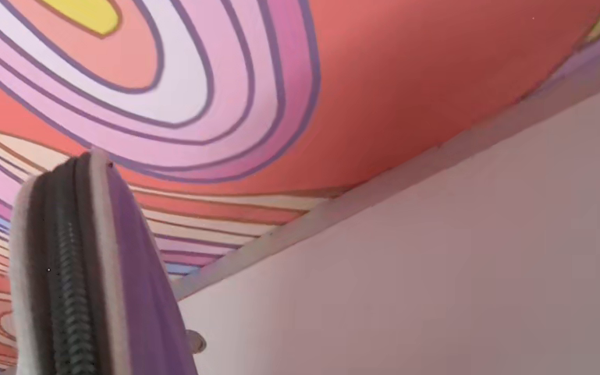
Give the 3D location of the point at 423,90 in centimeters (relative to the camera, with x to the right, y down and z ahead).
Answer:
(6.4, -5.3, 36.3)

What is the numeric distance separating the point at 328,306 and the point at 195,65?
15.8 cm

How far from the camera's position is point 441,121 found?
0.38 metres

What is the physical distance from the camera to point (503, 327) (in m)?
0.29

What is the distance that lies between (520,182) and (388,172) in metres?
0.08

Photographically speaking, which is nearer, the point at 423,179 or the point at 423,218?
the point at 423,218

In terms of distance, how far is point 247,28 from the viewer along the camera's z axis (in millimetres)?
318

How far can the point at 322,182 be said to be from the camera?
40.1 cm

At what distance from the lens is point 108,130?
34.5 centimetres

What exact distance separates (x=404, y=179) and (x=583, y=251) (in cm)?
10.9

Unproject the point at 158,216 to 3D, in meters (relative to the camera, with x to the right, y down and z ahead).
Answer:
(-0.109, 0.020, 0.404)

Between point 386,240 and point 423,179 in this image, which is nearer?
point 386,240

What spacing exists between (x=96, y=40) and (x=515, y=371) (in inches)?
10.33

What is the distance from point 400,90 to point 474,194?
0.233 ft

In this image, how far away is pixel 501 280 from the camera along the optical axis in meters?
0.30

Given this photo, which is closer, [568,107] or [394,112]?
[568,107]

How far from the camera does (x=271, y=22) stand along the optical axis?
1.045 ft

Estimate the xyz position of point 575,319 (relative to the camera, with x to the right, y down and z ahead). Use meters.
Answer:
(0.106, 0.053, 0.275)

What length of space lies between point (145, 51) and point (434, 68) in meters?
0.17

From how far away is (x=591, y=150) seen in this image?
31.8 centimetres

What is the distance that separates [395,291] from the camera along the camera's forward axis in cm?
32.4
